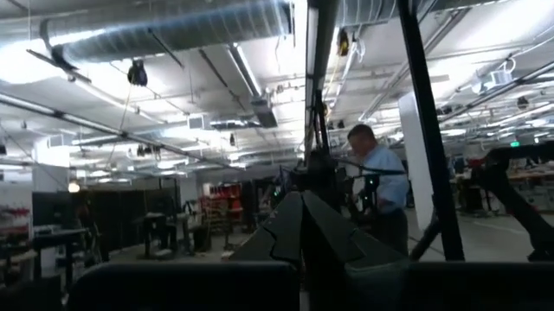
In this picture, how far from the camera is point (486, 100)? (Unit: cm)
Measured from the camera, point (486, 100) is 501 cm away.
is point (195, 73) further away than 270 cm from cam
yep
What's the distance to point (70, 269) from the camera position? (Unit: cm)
From where the picture was taken, point (70, 269) is about 355 cm away.
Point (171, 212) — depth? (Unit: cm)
In camera coordinates, point (171, 212) has a depth of 511 cm.
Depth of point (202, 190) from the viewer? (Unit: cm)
Point (202, 190) appears at a camera distance of 527 cm.
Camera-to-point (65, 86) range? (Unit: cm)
From the lens, point (65, 86) is about 367 cm away.
